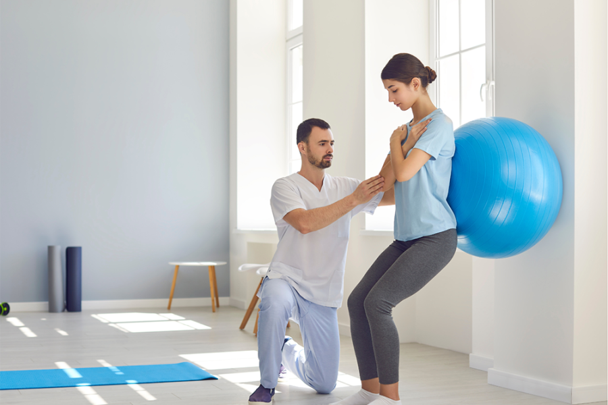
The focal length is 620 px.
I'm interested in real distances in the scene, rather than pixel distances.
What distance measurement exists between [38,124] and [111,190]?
913mm

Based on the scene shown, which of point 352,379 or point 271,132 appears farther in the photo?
point 271,132

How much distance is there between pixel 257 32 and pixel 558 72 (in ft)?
14.8

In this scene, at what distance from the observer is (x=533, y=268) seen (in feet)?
8.72

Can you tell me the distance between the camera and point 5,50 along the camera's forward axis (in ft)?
19.1

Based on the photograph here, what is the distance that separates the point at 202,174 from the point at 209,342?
2763mm

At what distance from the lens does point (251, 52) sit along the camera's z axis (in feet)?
21.6

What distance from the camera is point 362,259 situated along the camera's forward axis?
171 inches

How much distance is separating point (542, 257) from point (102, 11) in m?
5.14

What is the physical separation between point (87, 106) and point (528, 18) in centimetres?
458

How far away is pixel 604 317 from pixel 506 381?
53 centimetres

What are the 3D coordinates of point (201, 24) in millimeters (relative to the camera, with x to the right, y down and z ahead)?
(-1088, -1892, 6598)

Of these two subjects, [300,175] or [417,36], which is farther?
[417,36]

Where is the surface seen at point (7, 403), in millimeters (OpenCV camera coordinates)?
(-1181, 801, 2475)

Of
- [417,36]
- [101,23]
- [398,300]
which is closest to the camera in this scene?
[398,300]

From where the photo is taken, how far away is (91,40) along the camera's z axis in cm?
613

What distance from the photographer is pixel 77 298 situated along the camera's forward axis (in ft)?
19.0

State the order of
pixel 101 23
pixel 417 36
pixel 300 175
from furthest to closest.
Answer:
pixel 101 23 > pixel 417 36 > pixel 300 175

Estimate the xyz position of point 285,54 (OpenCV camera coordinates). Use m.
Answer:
(-0.20, -1.61, 6.75)

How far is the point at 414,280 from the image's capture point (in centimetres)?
219

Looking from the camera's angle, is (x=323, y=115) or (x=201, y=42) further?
(x=201, y=42)

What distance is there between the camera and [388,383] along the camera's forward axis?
219 cm

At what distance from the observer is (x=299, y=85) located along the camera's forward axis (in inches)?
257
